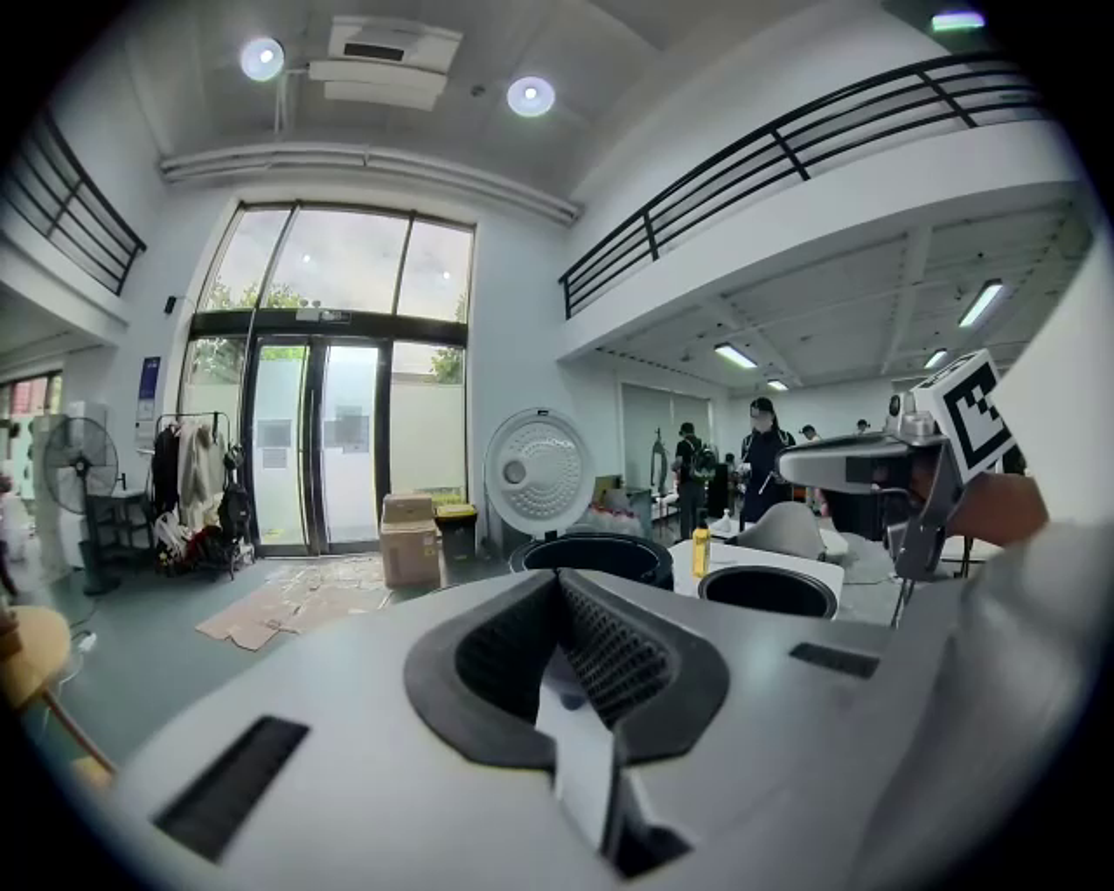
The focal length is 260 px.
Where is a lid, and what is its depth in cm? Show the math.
Location: (536, 470)
Endpoints: (540, 409), (540, 536)
Span in pixels = 536 − 409 = 127 px
Real span ≈ 29.2 cm
Distance from the camera = focal length × real span / span in pixels = 260 × 29.2 / 127 = 59.8 cm
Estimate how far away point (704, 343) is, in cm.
396.9
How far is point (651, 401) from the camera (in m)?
5.503
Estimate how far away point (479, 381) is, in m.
3.612
